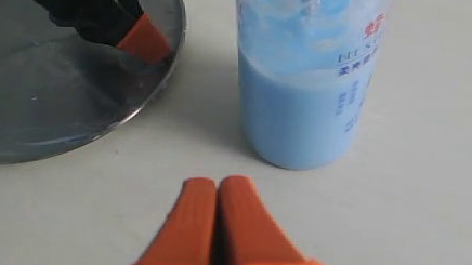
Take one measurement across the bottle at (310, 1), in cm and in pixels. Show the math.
Physical size ≈ 8.1 cm
Opposite edges: (237, 1), (391, 1)
Apparent size = 391 − 237 = 154 px
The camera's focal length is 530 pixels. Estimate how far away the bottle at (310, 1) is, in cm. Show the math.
Depth = focal length × physical size / apparent size = 530 × 8.1 / 154 = 27.9 cm
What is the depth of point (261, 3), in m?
0.279
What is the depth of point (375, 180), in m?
0.383
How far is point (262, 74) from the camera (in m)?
0.314
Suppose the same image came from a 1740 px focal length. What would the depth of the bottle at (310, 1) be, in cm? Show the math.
Depth = focal length × physical size / apparent size = 1740 × 8.1 / 154 = 91.5 cm
